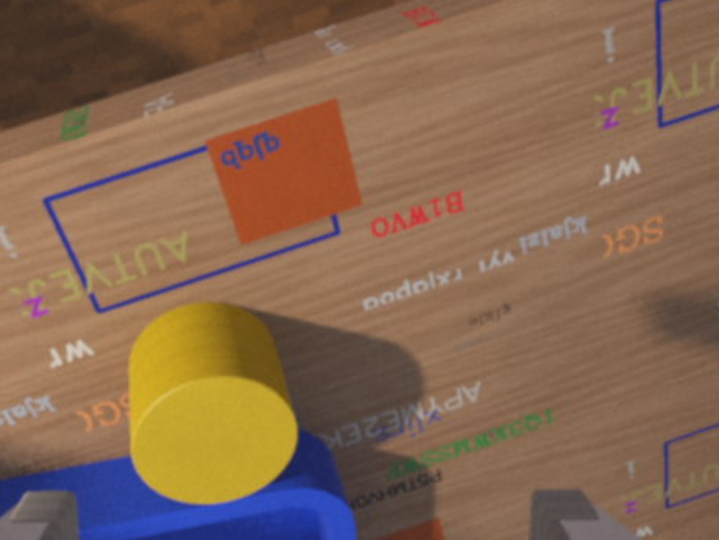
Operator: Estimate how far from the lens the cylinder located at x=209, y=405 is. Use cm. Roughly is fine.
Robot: 22 centimeters from the camera.
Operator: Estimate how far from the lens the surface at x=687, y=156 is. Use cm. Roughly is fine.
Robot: 26 centimeters from the camera.
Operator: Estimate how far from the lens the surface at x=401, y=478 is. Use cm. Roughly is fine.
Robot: 31 centimeters from the camera.
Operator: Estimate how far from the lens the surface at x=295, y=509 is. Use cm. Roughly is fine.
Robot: 29 centimeters from the camera.
